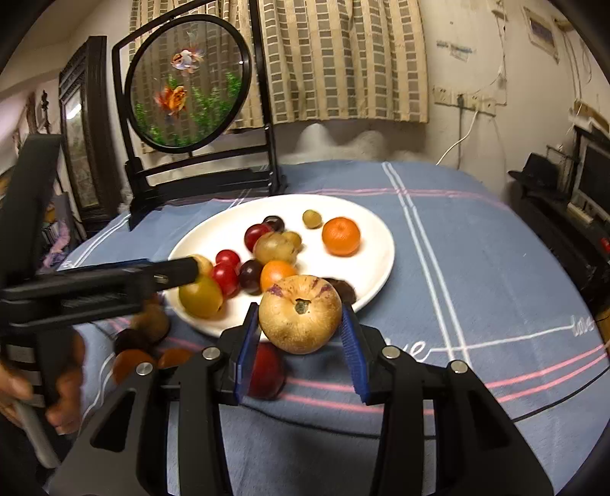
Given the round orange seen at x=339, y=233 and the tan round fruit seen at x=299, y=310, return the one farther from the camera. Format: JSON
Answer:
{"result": "round orange"}
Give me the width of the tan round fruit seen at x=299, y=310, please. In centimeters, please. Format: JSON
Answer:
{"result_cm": 3.9}
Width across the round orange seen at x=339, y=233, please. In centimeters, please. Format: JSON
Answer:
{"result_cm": 4.3}
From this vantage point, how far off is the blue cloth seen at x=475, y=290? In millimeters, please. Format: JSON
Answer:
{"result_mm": 184}
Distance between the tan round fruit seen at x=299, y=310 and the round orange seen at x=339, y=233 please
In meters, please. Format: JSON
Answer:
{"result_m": 0.160}
